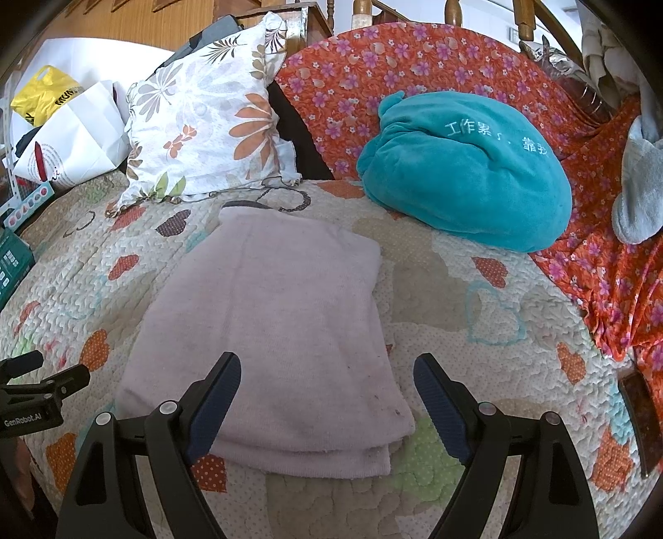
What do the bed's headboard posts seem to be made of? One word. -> Wood
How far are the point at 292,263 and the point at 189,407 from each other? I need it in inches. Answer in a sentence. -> They're about 6.6 in apart.
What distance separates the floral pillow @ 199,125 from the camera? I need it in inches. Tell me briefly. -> Maybe 14.9 in.
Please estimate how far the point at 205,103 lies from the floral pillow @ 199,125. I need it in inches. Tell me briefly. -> Around 1.8 in.
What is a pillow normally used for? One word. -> Sleeping
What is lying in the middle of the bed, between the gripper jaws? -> It is a folded pale pink cloth that looks like a blanket or towel.
